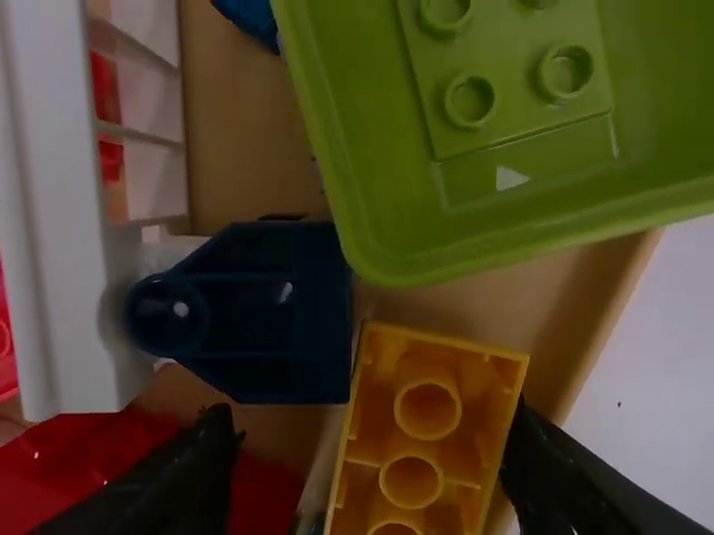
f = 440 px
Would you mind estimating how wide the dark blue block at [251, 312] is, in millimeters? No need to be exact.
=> 37mm
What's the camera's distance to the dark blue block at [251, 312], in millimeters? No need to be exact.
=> 75mm
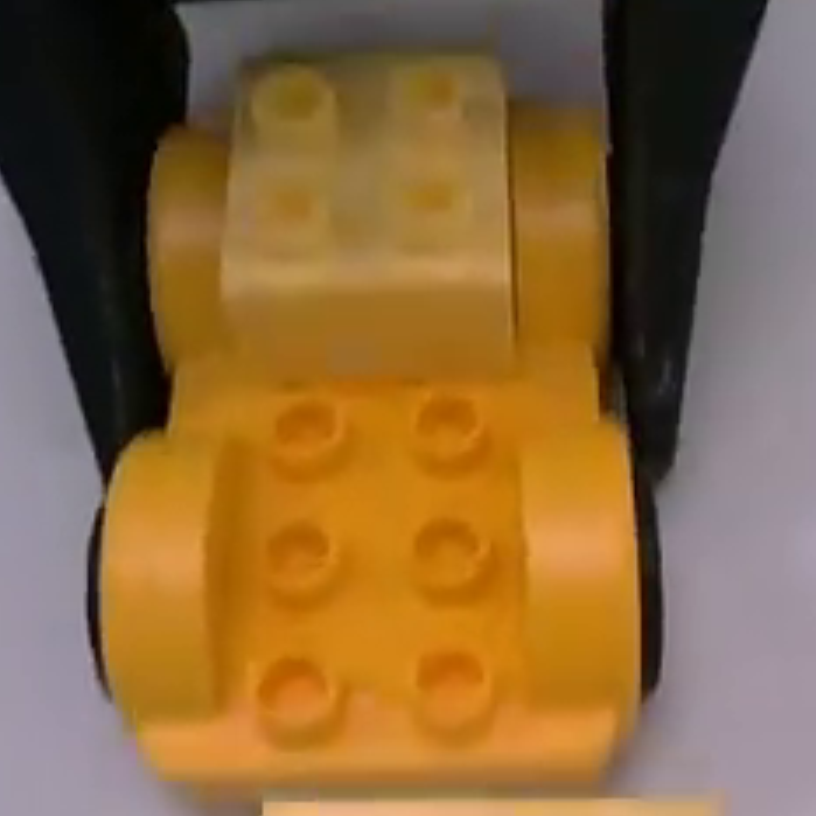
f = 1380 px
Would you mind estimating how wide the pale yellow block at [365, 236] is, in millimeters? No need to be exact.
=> 31mm
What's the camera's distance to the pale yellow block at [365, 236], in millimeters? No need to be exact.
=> 151mm
